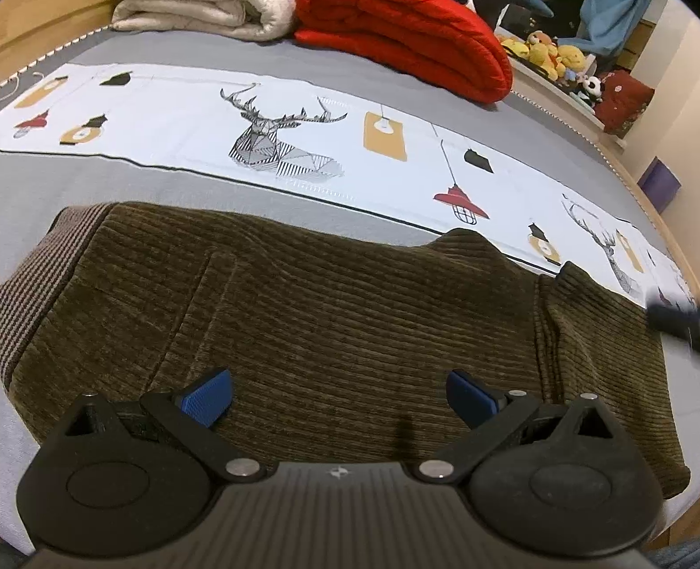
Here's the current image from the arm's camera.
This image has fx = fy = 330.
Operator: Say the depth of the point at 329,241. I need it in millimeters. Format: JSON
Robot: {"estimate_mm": 236}
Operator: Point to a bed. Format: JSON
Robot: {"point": [130, 181]}
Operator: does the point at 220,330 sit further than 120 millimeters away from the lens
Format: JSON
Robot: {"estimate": true}
